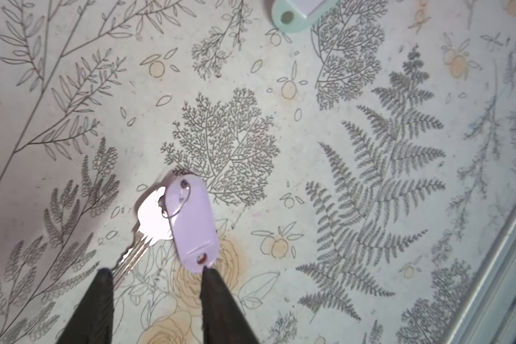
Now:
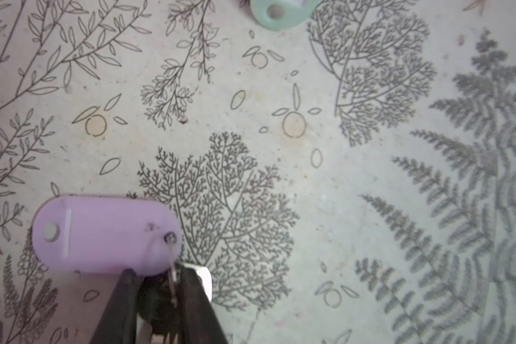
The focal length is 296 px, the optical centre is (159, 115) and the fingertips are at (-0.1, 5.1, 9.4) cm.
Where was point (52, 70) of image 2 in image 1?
[128, 20]
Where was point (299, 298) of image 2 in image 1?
[270, 201]
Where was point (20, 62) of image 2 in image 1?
[103, 8]
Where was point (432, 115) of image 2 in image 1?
[371, 96]
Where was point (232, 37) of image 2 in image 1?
[260, 18]
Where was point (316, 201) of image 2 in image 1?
[292, 142]
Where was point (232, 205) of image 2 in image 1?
[240, 139]
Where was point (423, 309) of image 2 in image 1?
[336, 214]
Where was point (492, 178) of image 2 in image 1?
[393, 141]
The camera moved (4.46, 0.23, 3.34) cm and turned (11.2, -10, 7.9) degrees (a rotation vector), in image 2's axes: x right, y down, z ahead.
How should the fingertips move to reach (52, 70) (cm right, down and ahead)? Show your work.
Match in image 1: (128, 20)
Lens distortion: small
Without the rotation = (128, 20) rotated by (-11.2, 10, -7.9) degrees = (172, 82)
Parallax in x = 172 − 52 = 120 px
Pixels from centre = 172 − 159 = 13 px
Depth = (focal length × move right − pixels from centre × move ahead) / parallax = (296 × 4.46 − 13 × 3.34) / 120 = (1320.16 − 43.42) / 120 = 1276.74 / 120 = 10.6 cm
Right of the camera = (x − centre x) × depth / focal length = (52 − 159) × 10.6 / 296 = -3.8 cm
Down from the camera = (y − centre y) × depth / focal length = (70 − 115) × 10.6 / 296 = -1.6 cm
From the fingertips = (right, down, depth) − fingertips = (-3.8, -1.6, 10.6) − (-0.1, 5.1, 9.4) = (-3.7, -6.7, 1.2) cm
Between the fingers? no
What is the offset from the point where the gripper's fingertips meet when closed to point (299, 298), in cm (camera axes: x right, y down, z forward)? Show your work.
Match in image 1: (270, 201)
Lens distortion: small
Without the rotation = (270, 201) rotated by (-11.2, 10, -7.9) degrees = (364, 257)
Parallax in x = 364 − 299 = 65 px
Pixels from centre = 364 − 159 = 205 px
Depth = (focal length × move right − pixels from centre × move ahead) / parallax = (296 × 4.46 − 205 × 3.34) / 65 = (1320.16 − 684.7) / 65 = 635.46 / 65 = 9.8 cm
Right of the camera ≈ 4.6 cm
Down from the camera ≈ 5.7 cm
From the fingertips = (right, down, depth) − fingertips = (4.6, 5.7, 9.8) − (-0.1, 5.1, 9.4) = (4.7, 0.6, 0.4) cm
Between the fingers? maybe
